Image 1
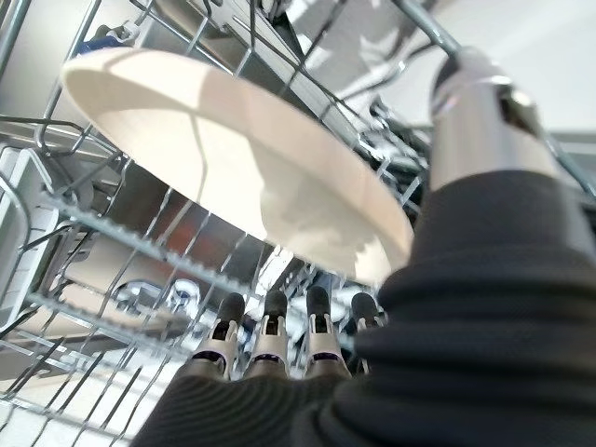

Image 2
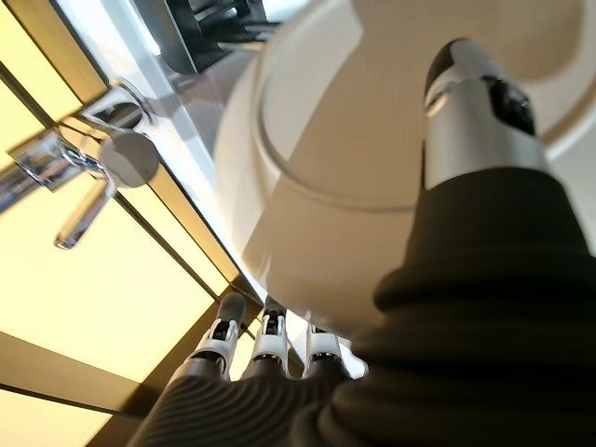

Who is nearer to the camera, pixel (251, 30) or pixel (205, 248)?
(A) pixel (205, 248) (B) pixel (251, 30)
(B)
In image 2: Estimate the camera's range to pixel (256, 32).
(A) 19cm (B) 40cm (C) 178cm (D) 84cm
(A)
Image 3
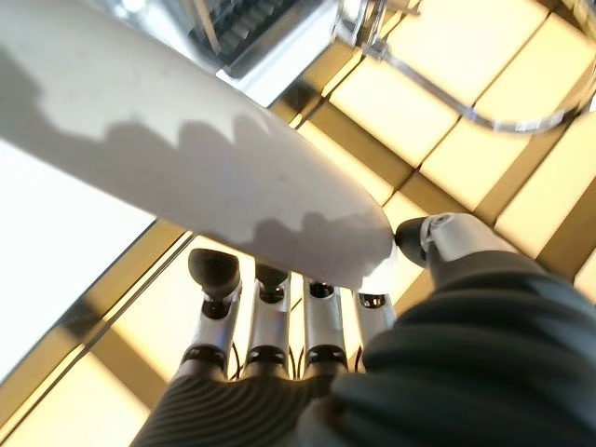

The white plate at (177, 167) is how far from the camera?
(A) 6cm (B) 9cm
(A)
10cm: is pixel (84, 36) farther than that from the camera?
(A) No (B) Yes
(A)
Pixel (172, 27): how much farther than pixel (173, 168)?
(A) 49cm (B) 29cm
(B)
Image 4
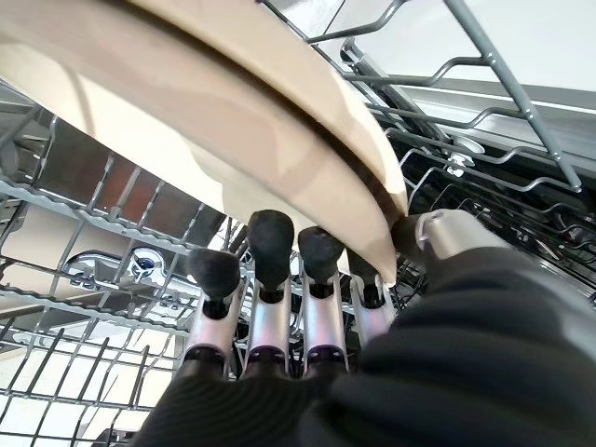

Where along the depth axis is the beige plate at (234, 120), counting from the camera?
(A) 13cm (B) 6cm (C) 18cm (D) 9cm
(B)
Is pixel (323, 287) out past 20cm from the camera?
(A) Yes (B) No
(B)
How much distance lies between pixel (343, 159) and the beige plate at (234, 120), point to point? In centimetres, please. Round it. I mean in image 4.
3cm
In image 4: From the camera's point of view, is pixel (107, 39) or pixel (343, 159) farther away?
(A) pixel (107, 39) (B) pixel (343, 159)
(B)
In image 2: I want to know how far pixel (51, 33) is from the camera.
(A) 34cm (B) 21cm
(B)
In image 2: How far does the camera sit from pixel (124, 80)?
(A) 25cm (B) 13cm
(A)
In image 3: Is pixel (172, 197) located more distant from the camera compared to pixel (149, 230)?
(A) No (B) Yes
(A)
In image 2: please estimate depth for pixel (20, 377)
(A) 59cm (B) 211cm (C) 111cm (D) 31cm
(D)
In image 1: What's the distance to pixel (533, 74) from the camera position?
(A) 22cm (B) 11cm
(A)
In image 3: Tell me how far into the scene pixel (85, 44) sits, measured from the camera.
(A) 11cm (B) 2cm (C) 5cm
(C)
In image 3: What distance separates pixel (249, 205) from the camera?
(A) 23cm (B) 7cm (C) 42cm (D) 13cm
(B)
